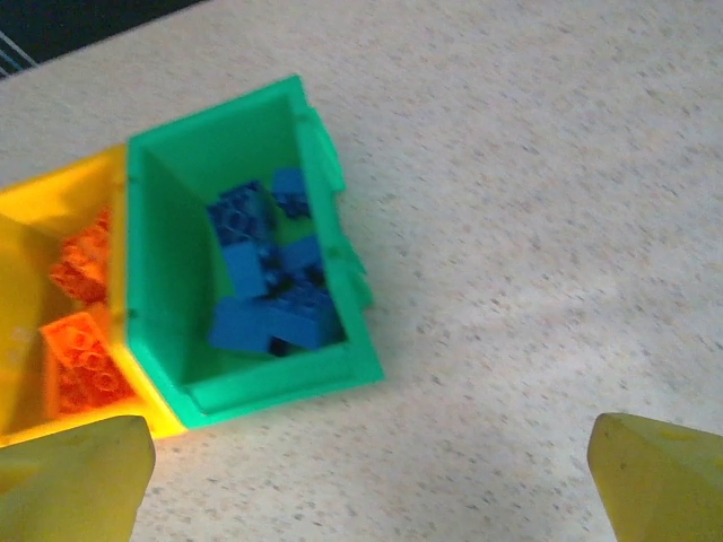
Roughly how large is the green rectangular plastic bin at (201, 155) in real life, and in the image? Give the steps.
Actual span ≈ 18.1 cm
Edge pixels: (197, 113), (273, 404)
Span in pixels = √((273 - 197)² + (404 - 113)²) = 301 px
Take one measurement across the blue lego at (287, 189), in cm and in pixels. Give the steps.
Actual span ≈ 3.4 cm
Edge pixels: (284, 168), (293, 219)
Span in pixels = √((293 - 284)² + (219 - 168)²) = 52 px
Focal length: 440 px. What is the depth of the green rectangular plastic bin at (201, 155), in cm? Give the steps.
Depth = focal length × actual span / span in pixels = 440 × 18.1 / 301 = 26.5 cm
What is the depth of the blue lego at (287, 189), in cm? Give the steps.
Depth = focal length × actual span / span in pixels = 440 × 3.4 / 52 = 28.8 cm
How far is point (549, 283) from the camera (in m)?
0.262
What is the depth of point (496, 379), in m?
0.250
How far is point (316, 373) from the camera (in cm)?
23.7
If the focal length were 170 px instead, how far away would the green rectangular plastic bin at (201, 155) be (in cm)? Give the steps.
Depth = focal length × actual span / span in pixels = 170 × 18.1 / 301 = 10.2 cm
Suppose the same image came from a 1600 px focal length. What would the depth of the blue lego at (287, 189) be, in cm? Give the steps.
Depth = focal length × actual span / span in pixels = 1600 × 3.4 / 52 = 104.6 cm
